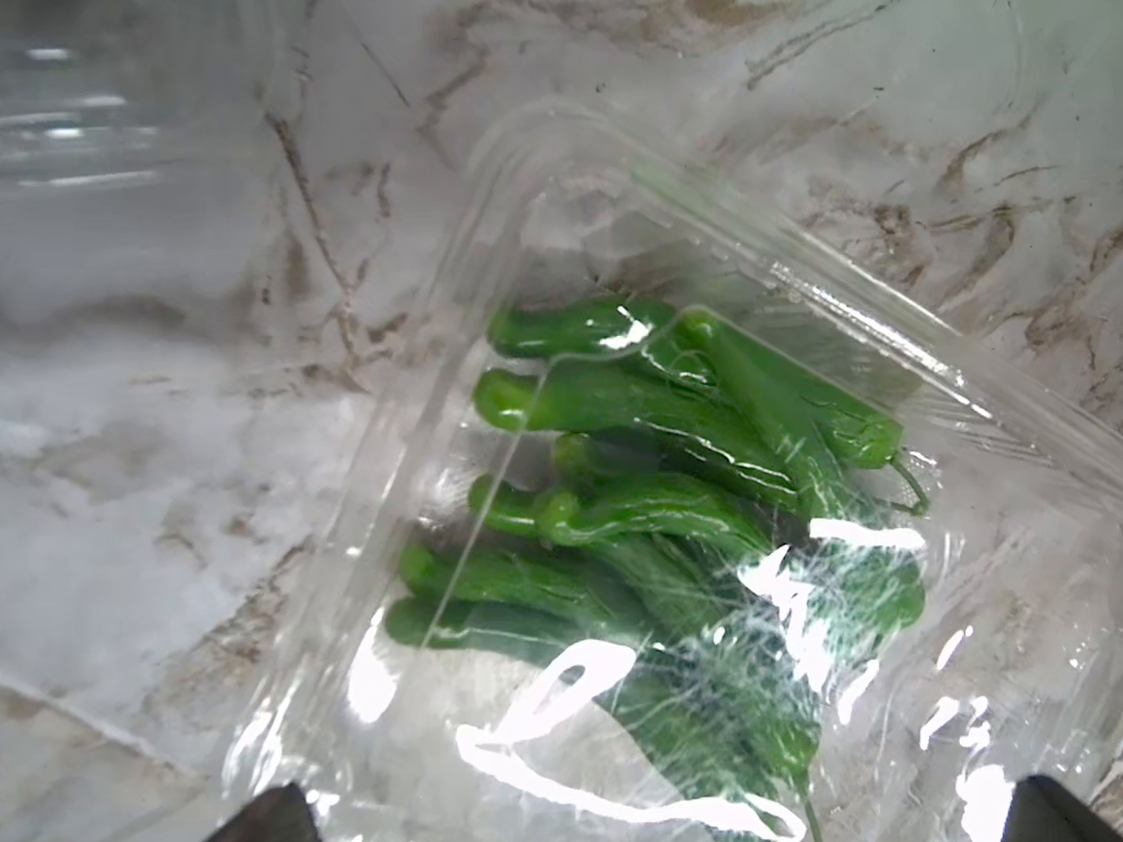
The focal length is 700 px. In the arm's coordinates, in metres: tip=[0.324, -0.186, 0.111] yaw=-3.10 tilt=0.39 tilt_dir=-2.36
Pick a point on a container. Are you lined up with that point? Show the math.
Container: pixel (497, 805)
Spot straight below the gripper: (563, 557)
Gap right in the picture ≈ -0.019 m
Gap up in the picture ≈ -0.071 m
Picture right, in the arm's axes = (cos(yaw), sin(yaw)) = (cos(-3.10), sin(-3.10)) = (-0.999, -0.042)
Picture up, in the arm's axes = (-sin(yaw), cos(yaw)) = (0.042, -0.999)
Move = gap right × picture right + gap up × picture up = -0.019 × (-0.999, -0.042) + (-0.071) × (0.042, -0.999) = (0.016, 0.072) m
New position = tip + move = (0.324, -0.186) + (0.016, 0.072) = (0.340, -0.114) m
Distance to move = √(0.016² + 0.072²) = 0.074 m
Lined up (within 0.02 m)? 0.074 ≥ 0.02, so no
